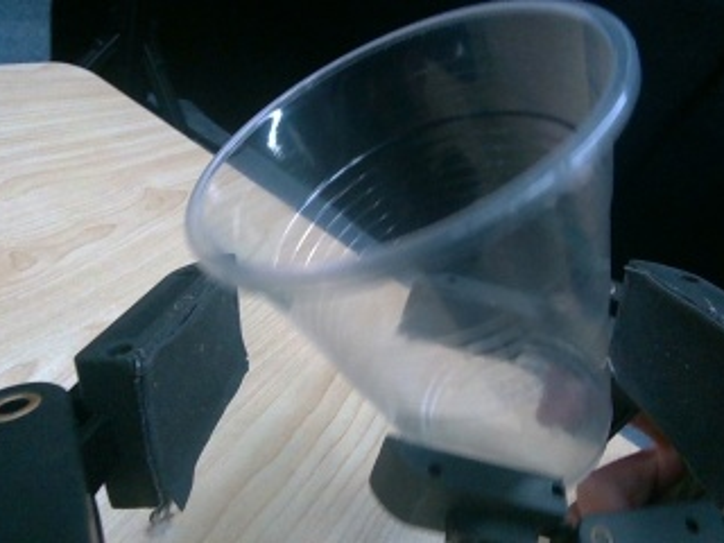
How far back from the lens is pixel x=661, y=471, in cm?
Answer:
The depth is 16.1 cm.
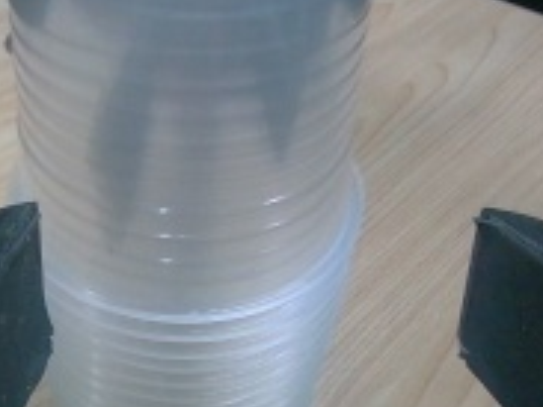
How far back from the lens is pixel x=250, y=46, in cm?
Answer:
The depth is 8.6 cm.
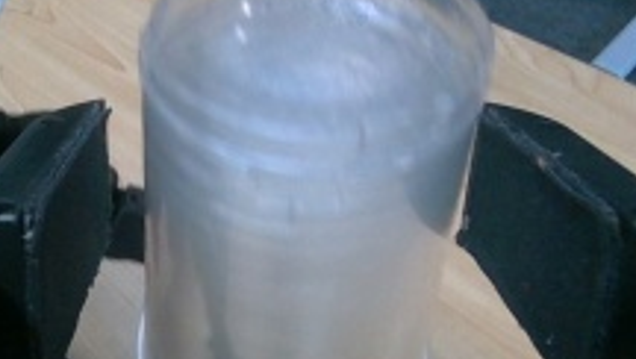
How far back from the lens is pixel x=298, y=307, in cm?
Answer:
The depth is 10.1 cm.
